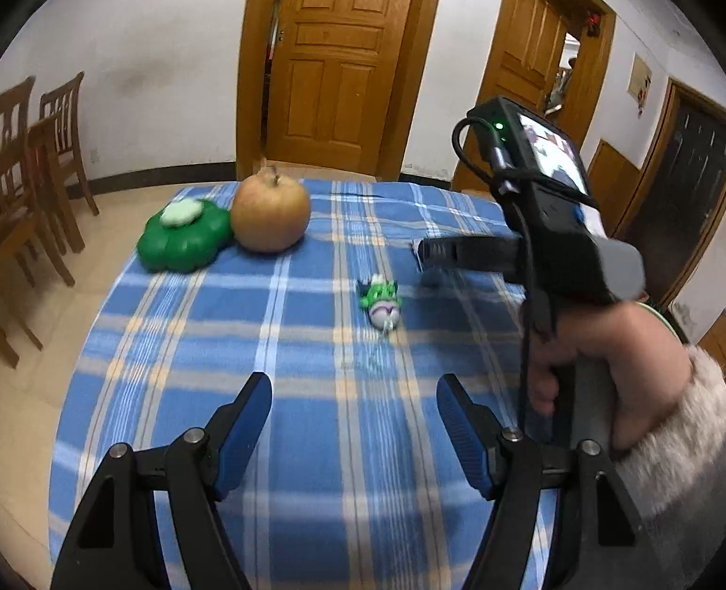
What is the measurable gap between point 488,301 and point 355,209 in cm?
16.8

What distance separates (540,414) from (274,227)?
0.216 m

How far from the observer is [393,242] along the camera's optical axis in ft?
0.883

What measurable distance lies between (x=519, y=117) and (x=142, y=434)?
25.9 cm

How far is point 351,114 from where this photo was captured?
1.535 meters

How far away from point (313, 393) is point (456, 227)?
25.0 centimetres

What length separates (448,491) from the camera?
0.119 metres

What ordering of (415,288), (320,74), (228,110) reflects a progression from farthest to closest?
(320,74) > (228,110) > (415,288)

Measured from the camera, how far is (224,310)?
0.589 feet

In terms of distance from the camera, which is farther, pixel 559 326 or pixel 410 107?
pixel 410 107

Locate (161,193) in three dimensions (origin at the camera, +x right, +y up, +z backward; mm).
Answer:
(-1200, 614, -1344)

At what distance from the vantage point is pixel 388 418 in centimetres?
14.6

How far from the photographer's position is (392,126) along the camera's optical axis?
146.7 centimetres

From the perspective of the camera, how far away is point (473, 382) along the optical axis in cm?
17.1

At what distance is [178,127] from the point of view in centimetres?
118.9

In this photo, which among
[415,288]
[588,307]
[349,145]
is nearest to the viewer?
[588,307]

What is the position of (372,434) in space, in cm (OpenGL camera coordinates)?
(0.5, -7.2, -13.8)

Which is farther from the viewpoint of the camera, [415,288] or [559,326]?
[415,288]

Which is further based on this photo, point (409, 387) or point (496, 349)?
point (496, 349)

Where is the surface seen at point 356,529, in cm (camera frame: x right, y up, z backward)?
(-0.2, -10.7, -10.0)

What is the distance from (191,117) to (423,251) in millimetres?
1703

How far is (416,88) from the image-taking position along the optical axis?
1246 mm

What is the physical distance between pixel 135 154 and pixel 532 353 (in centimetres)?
205.4
